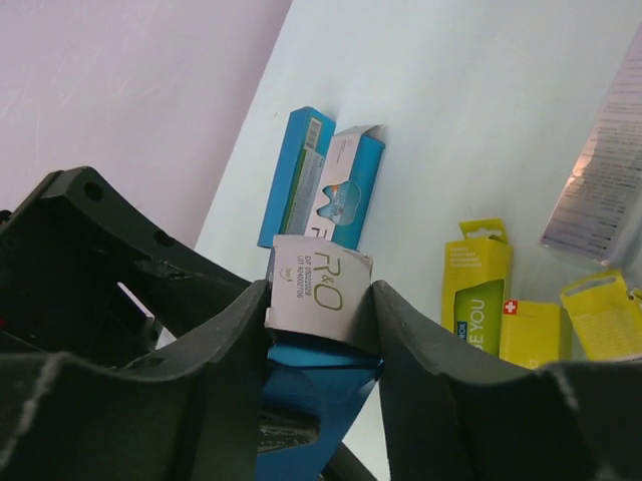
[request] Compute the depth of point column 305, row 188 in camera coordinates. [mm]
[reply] 492
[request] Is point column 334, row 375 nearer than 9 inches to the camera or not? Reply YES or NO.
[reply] YES.
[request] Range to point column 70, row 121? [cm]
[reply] 61
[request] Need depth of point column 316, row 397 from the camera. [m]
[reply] 0.14
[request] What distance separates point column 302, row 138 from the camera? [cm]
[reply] 49
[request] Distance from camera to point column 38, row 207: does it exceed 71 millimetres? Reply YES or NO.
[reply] YES.
